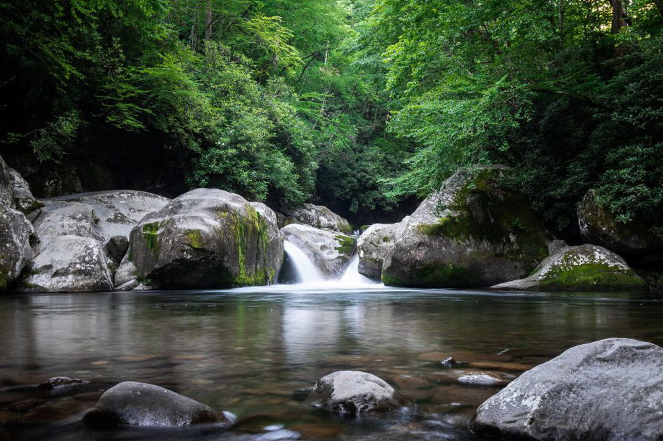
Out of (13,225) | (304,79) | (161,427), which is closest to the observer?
(161,427)

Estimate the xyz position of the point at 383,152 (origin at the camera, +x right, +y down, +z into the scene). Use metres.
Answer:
(3.36, -4.41, 30.54)

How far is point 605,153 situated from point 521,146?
8.48ft

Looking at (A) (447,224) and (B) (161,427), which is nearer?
(B) (161,427)

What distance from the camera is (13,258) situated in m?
10.1

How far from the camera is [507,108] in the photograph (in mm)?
12134

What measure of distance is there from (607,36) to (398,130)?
6442mm

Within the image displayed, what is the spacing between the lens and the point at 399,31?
1566 centimetres

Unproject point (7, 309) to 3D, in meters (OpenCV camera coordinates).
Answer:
(-4.94, 1.36, 7.07)

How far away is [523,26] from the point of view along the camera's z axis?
11.7m

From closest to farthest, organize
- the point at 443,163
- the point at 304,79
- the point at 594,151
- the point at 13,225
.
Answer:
1. the point at 13,225
2. the point at 594,151
3. the point at 443,163
4. the point at 304,79

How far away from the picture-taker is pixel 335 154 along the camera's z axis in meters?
28.8

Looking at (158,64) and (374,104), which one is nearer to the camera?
(158,64)

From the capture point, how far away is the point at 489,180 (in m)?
13.5

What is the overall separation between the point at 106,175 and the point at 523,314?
17.9m

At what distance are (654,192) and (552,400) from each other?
10478 millimetres

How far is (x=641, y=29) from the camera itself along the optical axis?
11.7m

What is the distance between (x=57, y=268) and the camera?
428 inches

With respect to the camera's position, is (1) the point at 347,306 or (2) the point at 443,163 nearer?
(1) the point at 347,306

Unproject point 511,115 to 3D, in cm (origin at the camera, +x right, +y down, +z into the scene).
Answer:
(490, -286, 1281)

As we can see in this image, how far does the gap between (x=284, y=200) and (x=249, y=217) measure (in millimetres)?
10781

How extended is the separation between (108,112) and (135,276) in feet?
26.6

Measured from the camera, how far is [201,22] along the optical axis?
2292cm
